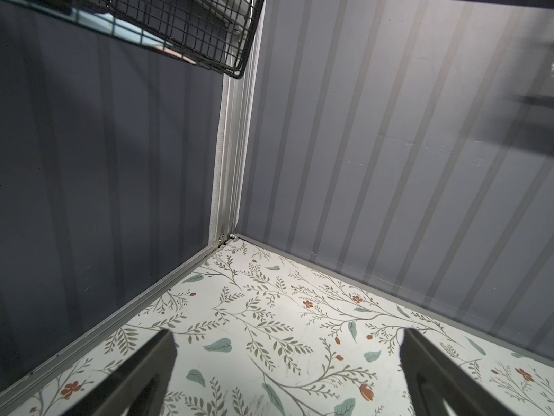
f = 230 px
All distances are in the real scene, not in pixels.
The estimated distance from the spot at (280, 298) to the spot at (248, 305) is 5 centimeters.
The z-distance from the camera to the spot at (519, 249) is 35 centimeters.
The depth of the spot at (248, 305) is 34 centimeters.
From the lens, the spot at (280, 298) is about 36 centimeters away.
The straight-line distance between the spot at (519, 249) and the spot at (187, 95) is 56 centimeters.
A straight line from the spot at (415, 187) to the spot at (315, 306) would be 25 centimeters long.
